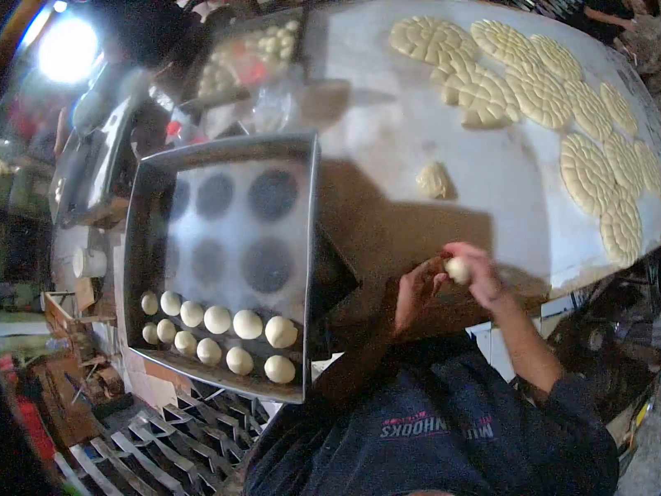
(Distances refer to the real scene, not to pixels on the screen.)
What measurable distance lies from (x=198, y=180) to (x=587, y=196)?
3.190 feet

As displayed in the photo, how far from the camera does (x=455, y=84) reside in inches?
20.21

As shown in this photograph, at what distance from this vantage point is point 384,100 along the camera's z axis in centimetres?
55.6

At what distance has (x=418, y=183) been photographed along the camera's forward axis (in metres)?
0.51

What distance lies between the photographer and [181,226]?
438 mm

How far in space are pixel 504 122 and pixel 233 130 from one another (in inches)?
28.63

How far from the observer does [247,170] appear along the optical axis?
423 millimetres

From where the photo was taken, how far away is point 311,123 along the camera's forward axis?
58.0 centimetres

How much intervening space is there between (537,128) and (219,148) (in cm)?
80.1

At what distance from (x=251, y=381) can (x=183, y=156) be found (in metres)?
0.45

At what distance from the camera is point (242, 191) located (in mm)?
419

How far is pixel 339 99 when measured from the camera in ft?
1.89

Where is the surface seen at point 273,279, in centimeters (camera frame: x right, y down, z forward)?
(-9.1, 4.9, 39.1)

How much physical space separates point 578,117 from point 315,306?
98.8 centimetres

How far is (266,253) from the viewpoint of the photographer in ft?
1.31

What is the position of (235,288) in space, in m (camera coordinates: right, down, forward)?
(-0.161, 0.066, 0.402)

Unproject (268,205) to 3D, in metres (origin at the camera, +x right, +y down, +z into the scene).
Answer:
(-0.104, -0.070, 0.410)

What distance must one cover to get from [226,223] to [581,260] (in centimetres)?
84.8
